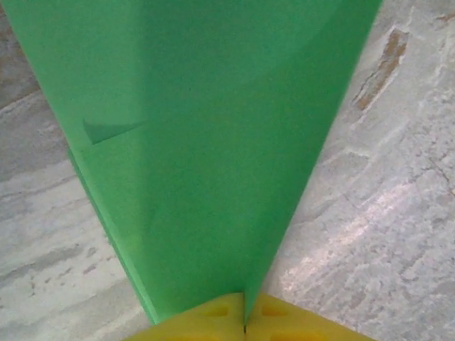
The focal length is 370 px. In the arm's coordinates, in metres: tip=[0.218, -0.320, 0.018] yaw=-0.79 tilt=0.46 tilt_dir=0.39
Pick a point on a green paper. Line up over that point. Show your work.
Green paper: pixel (193, 69)
Where the gripper would land: (240, 309)
Offset right in the image ≈ -0.013 m
Offset up in the image ≈ 0.061 m
Image right, in the arm's axes = (cos(yaw), sin(yaw)) = (cos(-0.79), sin(-0.79)) = (0.704, -0.710)
Image up, in the arm's axes = (-sin(yaw), cos(yaw)) = (0.710, 0.704)
Move = offset right * image right + offset up * image up = -0.013 * (0.704, -0.710) + 0.061 * (0.710, 0.704) = (0.034, 0.052) m
Goal = tip + move = (0.218, -0.320) + (0.034, 0.052) = (0.252, -0.268) m
Distance to move = sqrt(0.034^2 + 0.052^2) = 0.062 m
Lined up before moving (within 0.02 m)? 0.062 >= 0.02, so no
